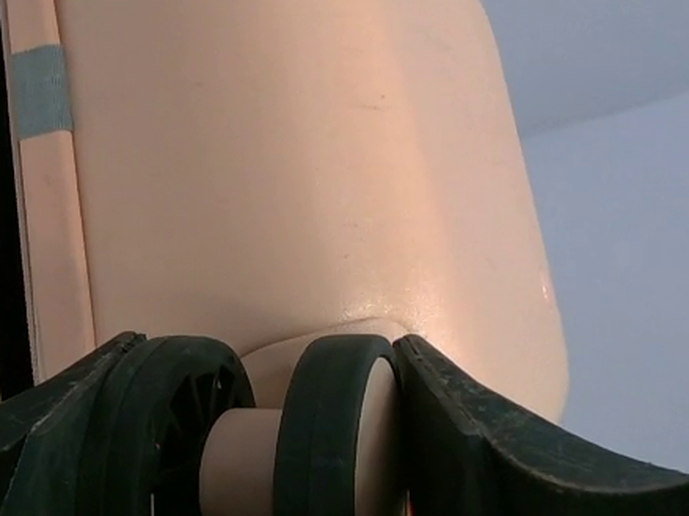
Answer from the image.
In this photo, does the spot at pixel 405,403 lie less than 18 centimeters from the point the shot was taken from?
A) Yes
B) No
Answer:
A
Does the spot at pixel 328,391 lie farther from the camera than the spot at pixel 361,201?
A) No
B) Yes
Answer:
A
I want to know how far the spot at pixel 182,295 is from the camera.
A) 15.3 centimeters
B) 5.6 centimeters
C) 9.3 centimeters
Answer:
A
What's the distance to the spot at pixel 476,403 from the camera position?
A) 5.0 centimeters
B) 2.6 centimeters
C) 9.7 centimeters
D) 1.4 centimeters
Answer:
C
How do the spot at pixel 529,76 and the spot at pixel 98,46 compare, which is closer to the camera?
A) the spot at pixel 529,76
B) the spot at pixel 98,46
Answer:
B
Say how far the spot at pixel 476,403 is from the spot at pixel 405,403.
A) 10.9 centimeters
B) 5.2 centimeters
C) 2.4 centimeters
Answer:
C
